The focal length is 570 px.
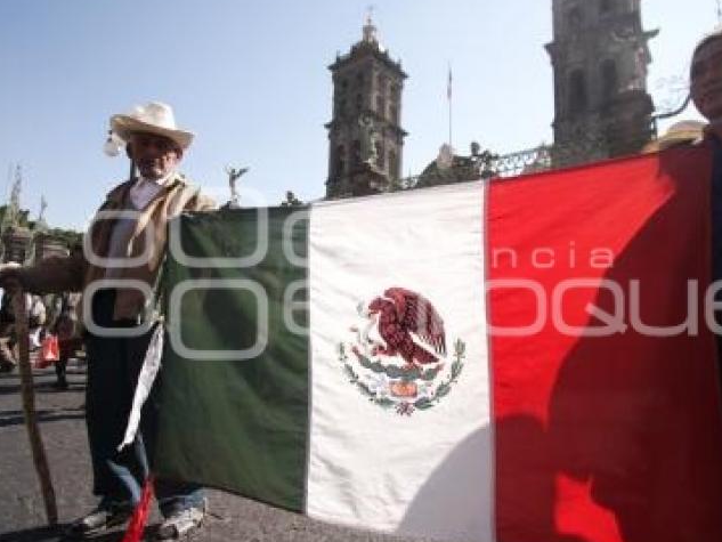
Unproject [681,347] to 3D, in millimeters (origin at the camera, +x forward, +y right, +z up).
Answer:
(1860, 1086, -259)

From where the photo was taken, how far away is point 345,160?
45.4 metres

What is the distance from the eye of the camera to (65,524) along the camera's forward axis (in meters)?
3.06

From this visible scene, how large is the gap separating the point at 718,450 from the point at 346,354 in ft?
4.75

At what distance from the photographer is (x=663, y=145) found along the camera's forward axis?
2409mm

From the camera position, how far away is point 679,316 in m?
1.89

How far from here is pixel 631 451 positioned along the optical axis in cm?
186

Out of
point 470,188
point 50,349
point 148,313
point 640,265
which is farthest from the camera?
point 50,349

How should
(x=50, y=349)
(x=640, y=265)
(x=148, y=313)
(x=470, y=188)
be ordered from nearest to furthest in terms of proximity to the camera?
(x=640, y=265), (x=470, y=188), (x=148, y=313), (x=50, y=349)

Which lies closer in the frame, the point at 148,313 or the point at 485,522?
the point at 485,522

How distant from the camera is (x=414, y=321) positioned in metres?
2.42

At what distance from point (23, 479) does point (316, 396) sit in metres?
2.55

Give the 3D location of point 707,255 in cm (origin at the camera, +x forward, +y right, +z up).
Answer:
(186, 118, 5)

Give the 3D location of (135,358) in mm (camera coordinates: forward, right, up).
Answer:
(3038, -1154, -452)

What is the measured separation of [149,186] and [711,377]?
9.53ft

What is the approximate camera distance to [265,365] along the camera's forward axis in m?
2.69

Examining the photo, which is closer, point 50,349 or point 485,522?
point 485,522

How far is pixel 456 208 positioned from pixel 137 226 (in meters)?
1.73

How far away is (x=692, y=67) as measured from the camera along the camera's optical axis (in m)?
1.92

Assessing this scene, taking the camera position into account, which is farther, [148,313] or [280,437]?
[148,313]

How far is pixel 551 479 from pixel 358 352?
3.09ft

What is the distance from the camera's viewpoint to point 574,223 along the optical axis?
217 cm

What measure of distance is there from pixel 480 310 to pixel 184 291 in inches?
61.9
